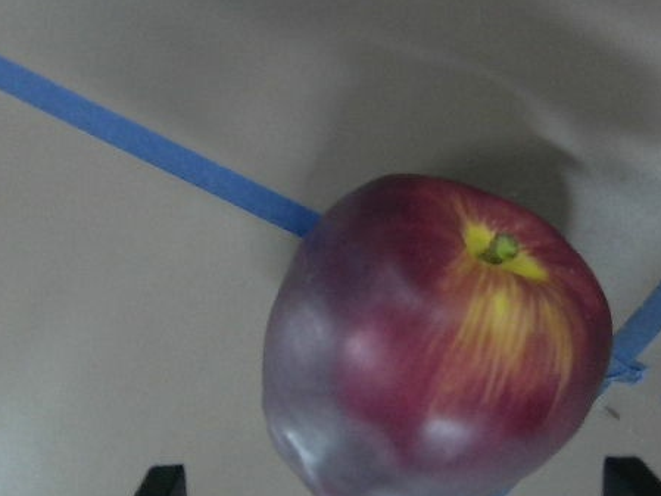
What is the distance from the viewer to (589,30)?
6.22 inches

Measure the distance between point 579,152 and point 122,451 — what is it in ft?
0.647

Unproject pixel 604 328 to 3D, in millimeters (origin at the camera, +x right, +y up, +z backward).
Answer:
(56, -16, -139)

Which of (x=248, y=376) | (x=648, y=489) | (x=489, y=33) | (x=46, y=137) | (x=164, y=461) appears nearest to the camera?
(x=648, y=489)

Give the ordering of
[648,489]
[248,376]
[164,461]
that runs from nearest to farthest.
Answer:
[648,489] < [248,376] < [164,461]

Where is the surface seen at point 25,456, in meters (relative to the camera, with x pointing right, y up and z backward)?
(-0.122, -0.083, -0.277)

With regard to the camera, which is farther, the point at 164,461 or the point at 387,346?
the point at 164,461

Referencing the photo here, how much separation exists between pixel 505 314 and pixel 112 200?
5.06 inches

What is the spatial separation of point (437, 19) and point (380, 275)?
0.069 metres

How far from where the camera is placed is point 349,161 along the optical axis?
18.6 cm

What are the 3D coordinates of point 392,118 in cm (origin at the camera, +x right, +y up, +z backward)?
(1.6, 3.4, -17.8)

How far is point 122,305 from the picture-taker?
8.94 inches

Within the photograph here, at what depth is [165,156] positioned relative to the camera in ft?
0.643

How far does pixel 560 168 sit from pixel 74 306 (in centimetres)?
16.1

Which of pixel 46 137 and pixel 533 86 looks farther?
pixel 46 137

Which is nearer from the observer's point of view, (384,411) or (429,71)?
(384,411)

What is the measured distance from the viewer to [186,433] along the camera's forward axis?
0.252m

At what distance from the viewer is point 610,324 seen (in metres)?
0.142

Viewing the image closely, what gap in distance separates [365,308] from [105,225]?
11.1cm

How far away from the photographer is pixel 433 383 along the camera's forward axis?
0.131 meters

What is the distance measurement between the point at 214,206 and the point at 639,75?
119 mm

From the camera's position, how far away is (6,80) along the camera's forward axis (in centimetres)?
19.3

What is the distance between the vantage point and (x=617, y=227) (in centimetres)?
18.1
